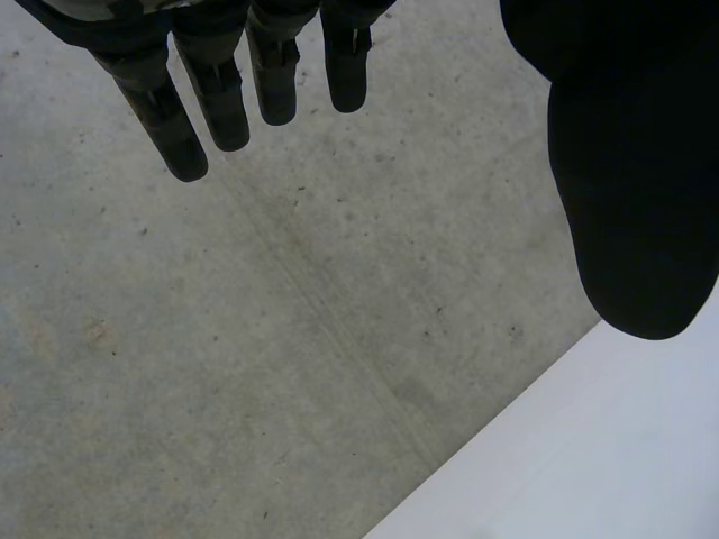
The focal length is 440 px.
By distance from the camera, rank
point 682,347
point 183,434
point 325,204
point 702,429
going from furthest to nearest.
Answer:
1. point 325,204
2. point 183,434
3. point 682,347
4. point 702,429

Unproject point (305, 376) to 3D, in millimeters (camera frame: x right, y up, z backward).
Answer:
(-74, -137, -585)

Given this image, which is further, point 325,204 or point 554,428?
point 325,204

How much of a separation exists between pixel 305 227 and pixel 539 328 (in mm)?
380

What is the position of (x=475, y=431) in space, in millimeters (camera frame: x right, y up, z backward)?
(161, -221, -613)

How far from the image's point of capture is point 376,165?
2.170 feet

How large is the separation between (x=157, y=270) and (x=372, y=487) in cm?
40.0

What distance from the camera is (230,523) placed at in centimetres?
53.6

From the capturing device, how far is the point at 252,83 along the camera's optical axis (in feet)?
2.119

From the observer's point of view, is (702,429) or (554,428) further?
(554,428)

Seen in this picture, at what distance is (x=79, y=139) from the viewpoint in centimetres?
58.7

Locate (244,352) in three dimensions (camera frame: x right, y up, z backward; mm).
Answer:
(-152, -103, -576)

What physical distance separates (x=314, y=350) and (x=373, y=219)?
206 millimetres

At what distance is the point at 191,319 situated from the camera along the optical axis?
1.875 ft

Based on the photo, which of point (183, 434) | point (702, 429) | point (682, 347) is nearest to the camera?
point (702, 429)

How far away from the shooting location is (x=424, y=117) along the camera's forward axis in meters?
0.692

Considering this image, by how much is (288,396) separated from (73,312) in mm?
289

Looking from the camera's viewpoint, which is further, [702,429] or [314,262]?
[314,262]

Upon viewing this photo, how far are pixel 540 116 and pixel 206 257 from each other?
58.3cm

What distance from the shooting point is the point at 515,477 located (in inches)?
17.79

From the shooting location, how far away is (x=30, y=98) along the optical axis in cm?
58.6

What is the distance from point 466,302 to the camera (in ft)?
2.123
